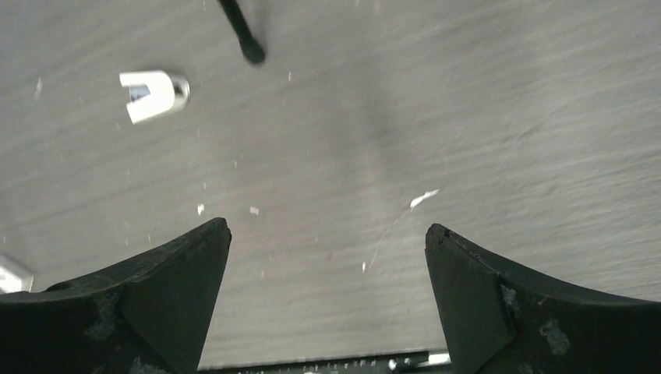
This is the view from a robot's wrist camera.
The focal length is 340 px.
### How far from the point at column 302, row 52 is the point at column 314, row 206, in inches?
5.7 inches

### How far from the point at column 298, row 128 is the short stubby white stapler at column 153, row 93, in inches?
5.7 inches

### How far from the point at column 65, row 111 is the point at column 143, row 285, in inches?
16.3 inches

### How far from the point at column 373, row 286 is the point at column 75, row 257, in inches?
15.1 inches

